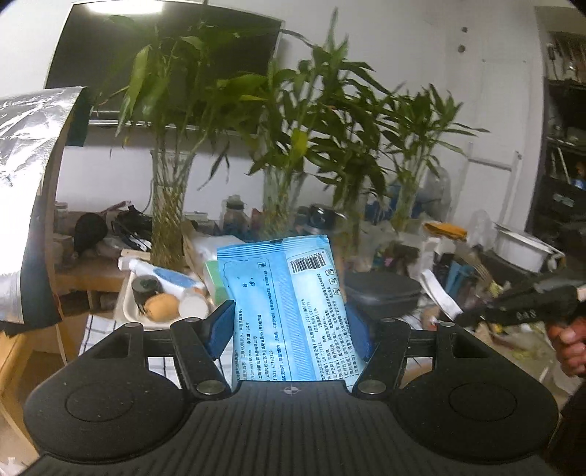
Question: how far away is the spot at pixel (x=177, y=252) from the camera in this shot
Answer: 582 millimeters

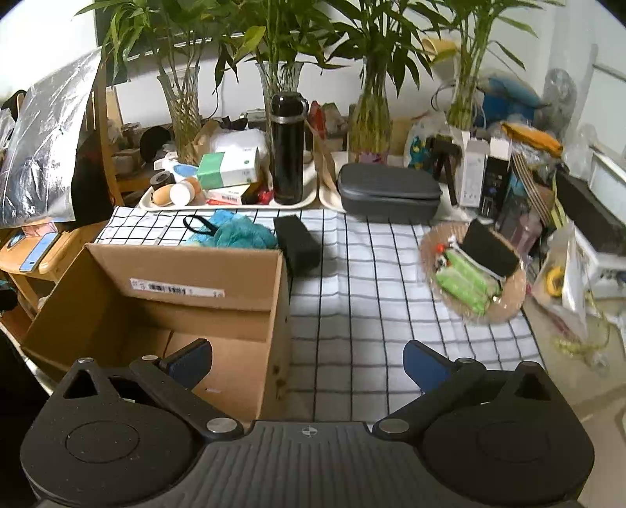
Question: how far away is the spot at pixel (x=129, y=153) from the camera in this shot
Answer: 931 millimeters

